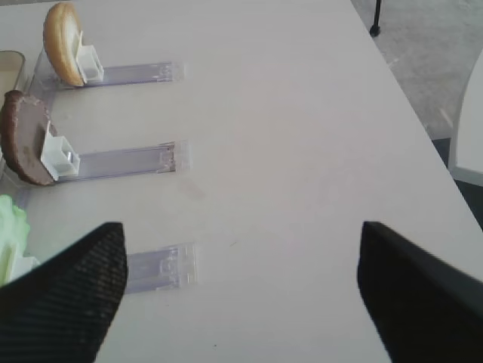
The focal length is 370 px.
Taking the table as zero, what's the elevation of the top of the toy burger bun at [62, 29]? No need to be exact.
4 in
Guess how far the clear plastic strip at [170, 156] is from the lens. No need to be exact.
16 in
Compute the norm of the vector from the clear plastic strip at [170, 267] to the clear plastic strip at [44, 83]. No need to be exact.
12 in
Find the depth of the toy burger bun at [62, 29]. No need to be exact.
16 in
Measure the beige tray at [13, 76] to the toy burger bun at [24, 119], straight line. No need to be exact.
8 in
